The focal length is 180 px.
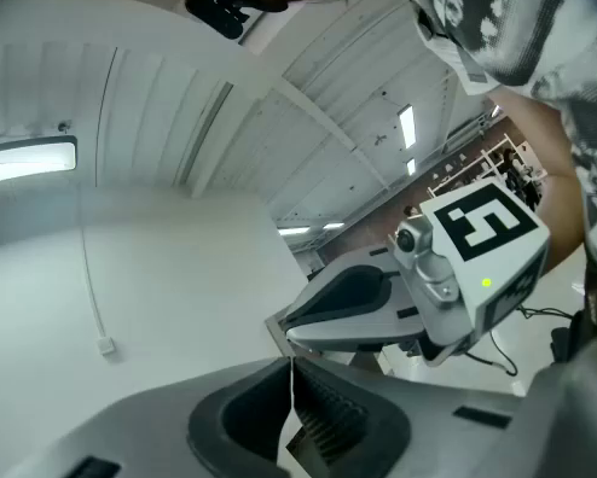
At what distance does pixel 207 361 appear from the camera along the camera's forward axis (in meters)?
0.95

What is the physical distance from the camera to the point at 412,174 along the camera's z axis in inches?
183.96

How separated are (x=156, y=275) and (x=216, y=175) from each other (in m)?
1.30

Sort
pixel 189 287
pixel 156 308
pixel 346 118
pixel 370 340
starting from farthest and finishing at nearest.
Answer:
pixel 346 118
pixel 189 287
pixel 156 308
pixel 370 340

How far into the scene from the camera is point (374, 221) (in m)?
5.19

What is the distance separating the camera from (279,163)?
234.7cm

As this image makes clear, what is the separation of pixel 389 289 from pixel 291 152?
8.026ft

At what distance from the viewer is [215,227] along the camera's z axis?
5.560ft

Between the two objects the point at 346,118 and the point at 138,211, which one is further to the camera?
the point at 346,118

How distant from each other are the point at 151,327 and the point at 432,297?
1349 millimetres

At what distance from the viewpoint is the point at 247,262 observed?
1.72 m

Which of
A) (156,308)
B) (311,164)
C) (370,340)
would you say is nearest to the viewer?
(370,340)

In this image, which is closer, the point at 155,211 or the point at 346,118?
the point at 155,211

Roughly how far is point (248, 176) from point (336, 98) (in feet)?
4.49

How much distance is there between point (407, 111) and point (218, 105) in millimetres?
2029

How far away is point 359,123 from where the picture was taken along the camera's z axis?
2283 millimetres

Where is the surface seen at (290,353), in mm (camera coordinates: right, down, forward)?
(-57, 932, 1310)

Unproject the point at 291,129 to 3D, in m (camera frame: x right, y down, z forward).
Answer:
(-0.064, -1.233, 1.931)

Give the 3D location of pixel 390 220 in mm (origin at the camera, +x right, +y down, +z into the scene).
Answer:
(2640, -578, 4982)

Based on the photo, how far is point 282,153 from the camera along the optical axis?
2.21 meters

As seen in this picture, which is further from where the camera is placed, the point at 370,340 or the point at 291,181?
the point at 291,181

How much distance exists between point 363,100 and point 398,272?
2581 mm

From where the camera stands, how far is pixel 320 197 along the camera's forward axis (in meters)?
3.83
